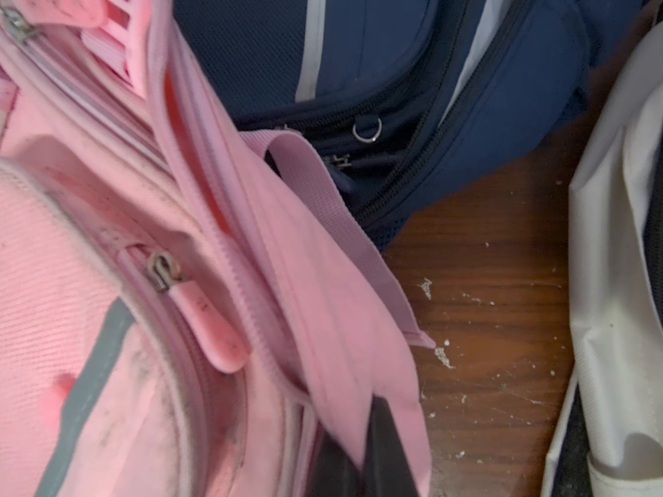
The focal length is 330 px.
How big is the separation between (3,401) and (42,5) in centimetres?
12.3

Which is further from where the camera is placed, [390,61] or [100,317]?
[390,61]

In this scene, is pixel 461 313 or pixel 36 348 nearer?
pixel 36 348

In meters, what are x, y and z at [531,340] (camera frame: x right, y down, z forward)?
(0.125, 0.053, 0.205)

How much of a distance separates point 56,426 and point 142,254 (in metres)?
0.067

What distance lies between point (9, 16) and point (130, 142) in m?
0.055

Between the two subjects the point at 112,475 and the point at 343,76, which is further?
the point at 343,76

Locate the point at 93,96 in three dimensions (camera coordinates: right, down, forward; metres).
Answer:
(-0.070, -0.042, 0.096)

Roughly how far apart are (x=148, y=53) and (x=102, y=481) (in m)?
0.114

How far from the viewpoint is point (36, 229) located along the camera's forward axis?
0.105 m

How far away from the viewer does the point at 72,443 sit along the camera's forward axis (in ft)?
0.336

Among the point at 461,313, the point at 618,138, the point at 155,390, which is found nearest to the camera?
the point at 155,390

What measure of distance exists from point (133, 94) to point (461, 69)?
13.3 cm

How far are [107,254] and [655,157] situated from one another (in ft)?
0.740

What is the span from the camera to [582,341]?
0.572 ft

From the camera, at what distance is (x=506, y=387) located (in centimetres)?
20.3

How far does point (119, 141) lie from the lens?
93 millimetres

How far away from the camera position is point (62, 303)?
4.13 inches

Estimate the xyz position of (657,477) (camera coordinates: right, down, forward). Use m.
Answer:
(0.151, 0.099, 0.153)

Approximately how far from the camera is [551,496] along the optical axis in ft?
0.607

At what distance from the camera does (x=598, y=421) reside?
0.168 m

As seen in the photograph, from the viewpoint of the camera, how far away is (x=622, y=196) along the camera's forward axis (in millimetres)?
158

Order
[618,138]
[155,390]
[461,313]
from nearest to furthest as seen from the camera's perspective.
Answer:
1. [155,390]
2. [618,138]
3. [461,313]
